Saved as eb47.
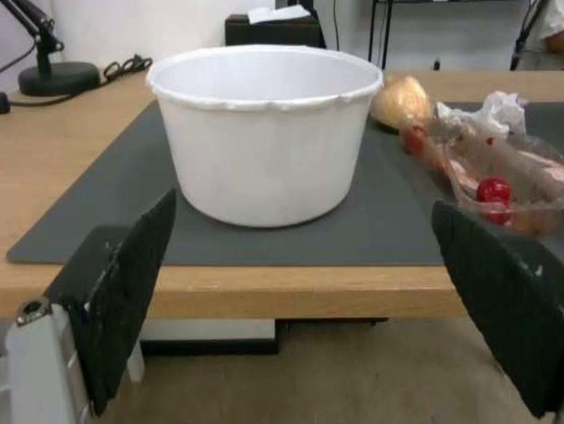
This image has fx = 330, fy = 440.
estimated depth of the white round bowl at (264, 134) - 10 inches
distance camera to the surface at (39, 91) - 24 inches
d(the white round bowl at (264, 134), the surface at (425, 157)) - 9 inches
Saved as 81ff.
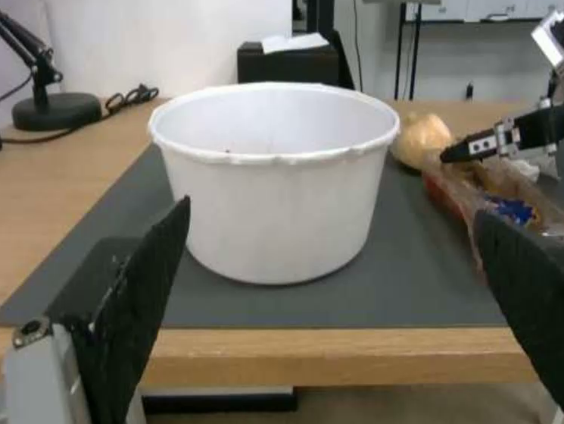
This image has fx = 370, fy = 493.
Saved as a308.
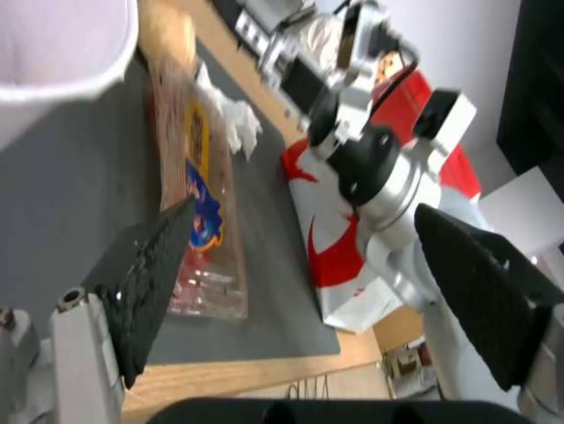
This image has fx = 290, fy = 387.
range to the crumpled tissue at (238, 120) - 16 inches
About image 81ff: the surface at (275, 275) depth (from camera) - 12 inches
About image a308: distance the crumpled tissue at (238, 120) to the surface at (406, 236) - 10 inches
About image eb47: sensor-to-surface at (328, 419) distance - 42 inches
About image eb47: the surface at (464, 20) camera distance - 114 inches
